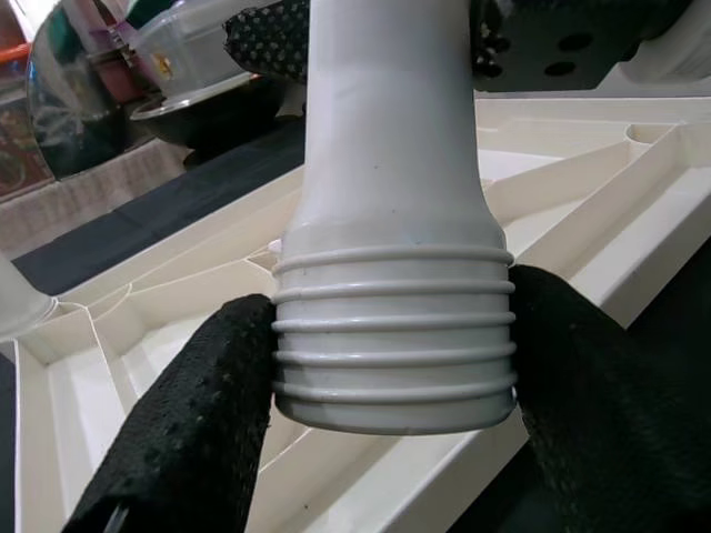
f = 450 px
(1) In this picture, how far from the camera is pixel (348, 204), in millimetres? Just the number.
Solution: 84
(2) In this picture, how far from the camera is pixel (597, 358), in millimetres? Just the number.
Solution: 67
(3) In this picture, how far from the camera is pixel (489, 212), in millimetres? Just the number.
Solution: 89
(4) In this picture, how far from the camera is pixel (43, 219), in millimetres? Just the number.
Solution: 953
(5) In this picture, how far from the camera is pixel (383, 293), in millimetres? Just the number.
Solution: 75
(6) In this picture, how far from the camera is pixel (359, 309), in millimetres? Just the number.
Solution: 77
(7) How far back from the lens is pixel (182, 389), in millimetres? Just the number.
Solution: 67
